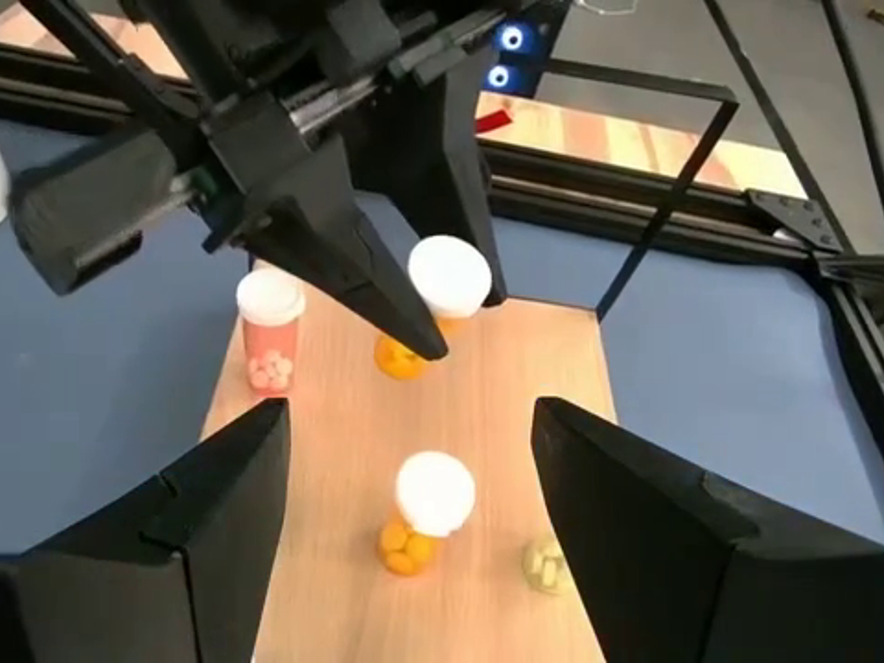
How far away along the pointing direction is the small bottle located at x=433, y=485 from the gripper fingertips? ~7.0 cm
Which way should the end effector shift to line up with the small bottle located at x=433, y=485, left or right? Right
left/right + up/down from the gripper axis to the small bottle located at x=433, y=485 Right 1.0 cm; down 6.2 cm
